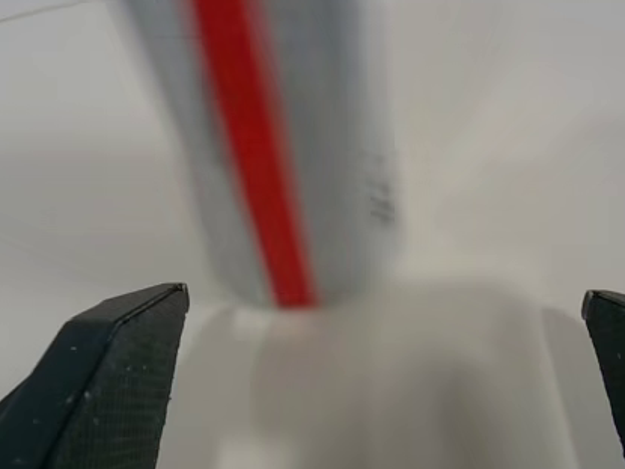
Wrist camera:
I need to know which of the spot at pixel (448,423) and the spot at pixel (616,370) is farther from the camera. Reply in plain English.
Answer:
Of the spot at pixel (448,423) and the spot at pixel (616,370), the more remote from the camera is the spot at pixel (448,423).
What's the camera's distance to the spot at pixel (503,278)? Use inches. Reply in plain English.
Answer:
The distance from the camera to the spot at pixel (503,278) comes out to 5.2 inches.
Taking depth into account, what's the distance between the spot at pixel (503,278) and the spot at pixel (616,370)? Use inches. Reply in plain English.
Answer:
The segment joining the spot at pixel (503,278) and the spot at pixel (616,370) has a length of 1.8 inches.
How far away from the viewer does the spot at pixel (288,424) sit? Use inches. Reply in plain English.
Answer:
Measured from the camera, the spot at pixel (288,424) is 4.5 inches away.
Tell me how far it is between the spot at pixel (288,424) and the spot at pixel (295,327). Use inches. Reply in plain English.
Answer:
The Euclidean distance from the spot at pixel (288,424) to the spot at pixel (295,327) measures 0.9 inches.
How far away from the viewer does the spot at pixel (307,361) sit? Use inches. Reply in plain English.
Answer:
In this image, the depth of the spot at pixel (307,361) is roughly 4.9 inches.
